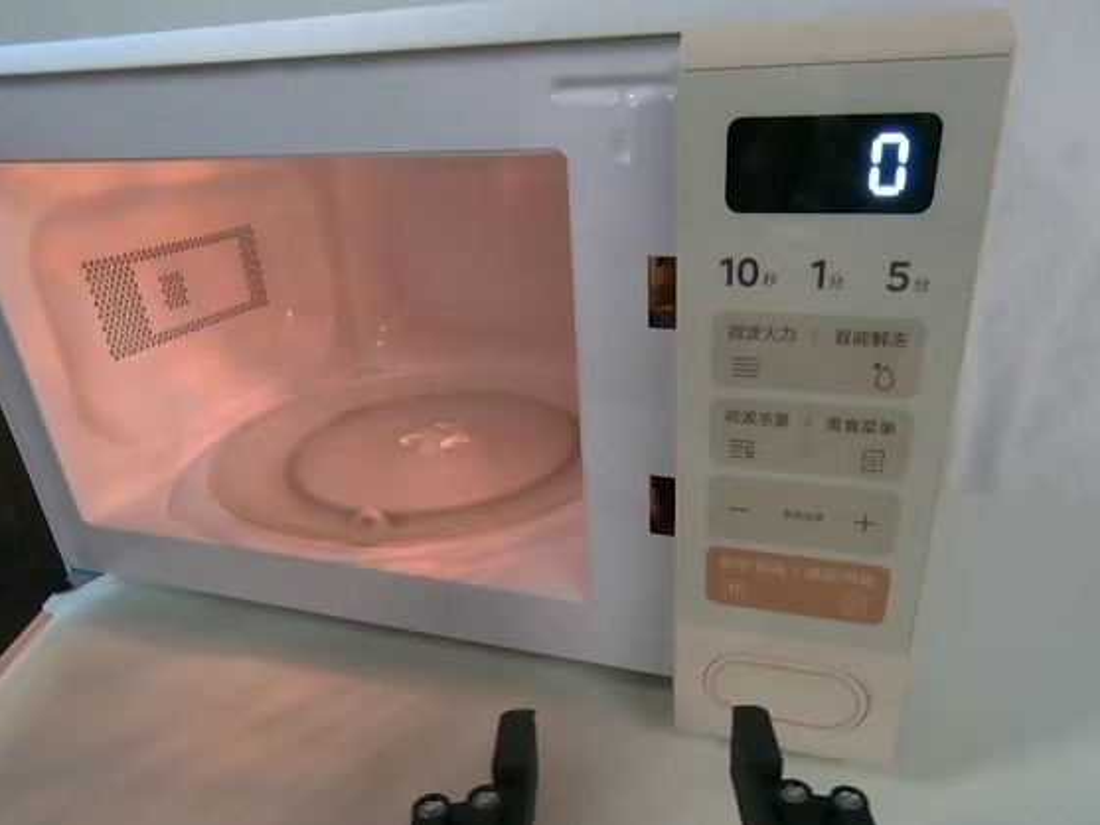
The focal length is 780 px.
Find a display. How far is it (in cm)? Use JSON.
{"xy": [788, 162], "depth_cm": 20.3}
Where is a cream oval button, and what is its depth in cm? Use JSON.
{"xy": [802, 695], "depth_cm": 27.6}
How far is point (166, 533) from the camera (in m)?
0.361
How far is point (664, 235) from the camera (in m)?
0.221
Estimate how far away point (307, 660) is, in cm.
36.9
